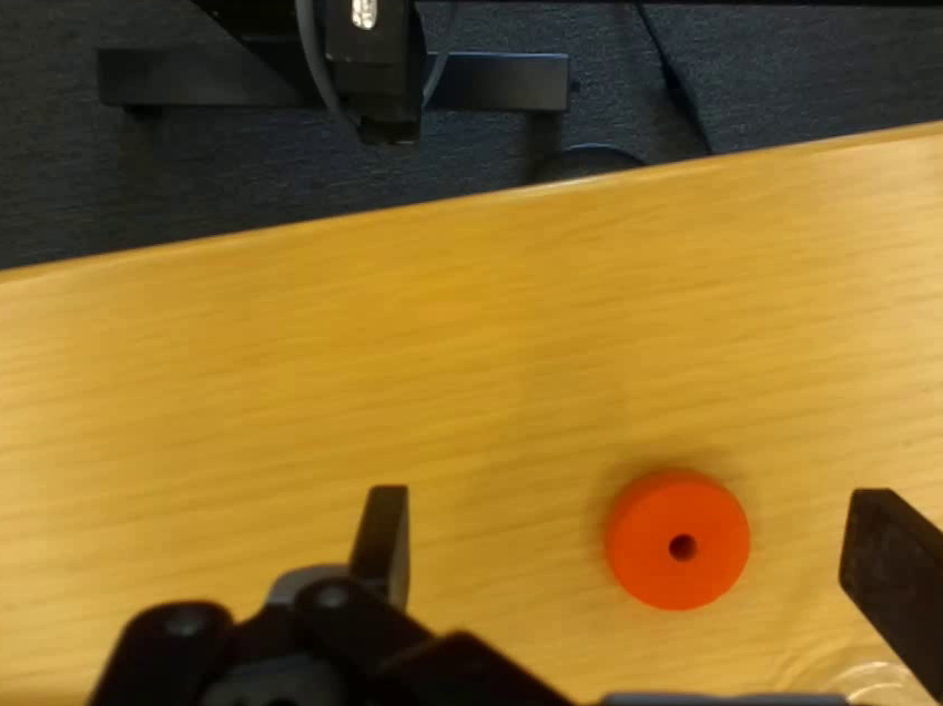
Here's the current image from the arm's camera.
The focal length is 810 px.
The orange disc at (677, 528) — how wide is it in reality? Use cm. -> Around 3.6 centimetres, I'd say.
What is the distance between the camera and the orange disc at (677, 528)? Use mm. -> It's roughly 206 millimetres from the lens.
